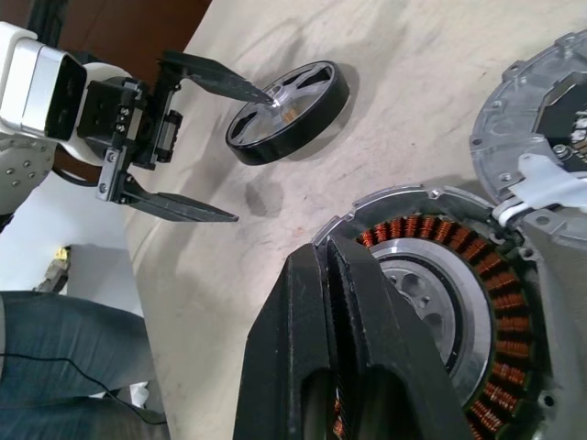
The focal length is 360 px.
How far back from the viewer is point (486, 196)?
0.13 m

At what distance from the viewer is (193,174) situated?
32.3 centimetres

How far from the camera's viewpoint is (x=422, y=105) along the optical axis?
0.17 meters

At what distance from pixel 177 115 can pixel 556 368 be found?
0.24 m

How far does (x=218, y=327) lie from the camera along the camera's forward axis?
0.21m

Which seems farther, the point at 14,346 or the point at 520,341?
the point at 14,346

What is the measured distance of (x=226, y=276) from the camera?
0.23 m

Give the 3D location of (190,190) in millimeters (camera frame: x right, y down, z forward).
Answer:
(-86, -28, 315)

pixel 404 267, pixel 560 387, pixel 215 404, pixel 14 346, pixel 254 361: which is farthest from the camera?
pixel 14 346

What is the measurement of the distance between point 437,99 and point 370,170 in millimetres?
43

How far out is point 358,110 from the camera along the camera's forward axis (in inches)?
7.72

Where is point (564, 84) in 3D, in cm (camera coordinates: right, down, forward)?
(8.5, -4.3, 11.1)

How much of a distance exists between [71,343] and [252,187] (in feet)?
1.86

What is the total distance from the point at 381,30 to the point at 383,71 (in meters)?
0.03

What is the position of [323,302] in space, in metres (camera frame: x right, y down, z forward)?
(0.006, 0.015, 0.069)

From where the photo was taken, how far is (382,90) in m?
0.19

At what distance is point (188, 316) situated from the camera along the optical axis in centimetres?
24.3

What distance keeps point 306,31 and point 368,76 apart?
99 millimetres

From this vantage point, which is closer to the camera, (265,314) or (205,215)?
(265,314)

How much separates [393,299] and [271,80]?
0.25 m

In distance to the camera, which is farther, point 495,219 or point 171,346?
point 171,346

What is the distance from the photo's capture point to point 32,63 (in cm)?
16.0

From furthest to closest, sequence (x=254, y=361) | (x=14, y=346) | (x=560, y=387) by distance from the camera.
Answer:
(x=14, y=346) → (x=560, y=387) → (x=254, y=361)
